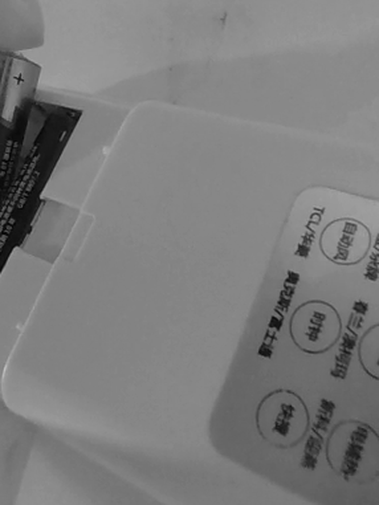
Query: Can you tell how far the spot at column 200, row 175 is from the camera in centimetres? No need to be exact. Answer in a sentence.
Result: The distance from the camera to the spot at column 200, row 175 comes out to 7 cm.
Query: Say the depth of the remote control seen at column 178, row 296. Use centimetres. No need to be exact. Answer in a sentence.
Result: The depth of the remote control seen at column 178, row 296 is 7 cm.
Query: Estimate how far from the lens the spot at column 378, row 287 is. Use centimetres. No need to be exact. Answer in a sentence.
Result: The range from the camera to the spot at column 378, row 287 is 6 cm.
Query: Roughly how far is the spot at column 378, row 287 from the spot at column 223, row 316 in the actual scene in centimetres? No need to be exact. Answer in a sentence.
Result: The distance from the spot at column 378, row 287 to the spot at column 223, row 316 is 2 cm.
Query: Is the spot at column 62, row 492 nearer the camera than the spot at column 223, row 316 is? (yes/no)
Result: No.
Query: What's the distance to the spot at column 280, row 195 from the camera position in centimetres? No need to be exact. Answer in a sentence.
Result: The spot at column 280, row 195 is at a depth of 7 cm.
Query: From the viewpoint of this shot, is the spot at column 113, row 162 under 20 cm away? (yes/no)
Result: Yes.
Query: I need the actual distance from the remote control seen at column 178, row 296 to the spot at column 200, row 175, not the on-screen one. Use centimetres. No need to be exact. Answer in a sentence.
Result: The estimated distance from the spot at column 200, row 175 to the remote control seen at column 178, row 296 is 2 cm.
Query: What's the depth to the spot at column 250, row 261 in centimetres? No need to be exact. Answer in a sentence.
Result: The spot at column 250, row 261 sits 7 cm from the camera.
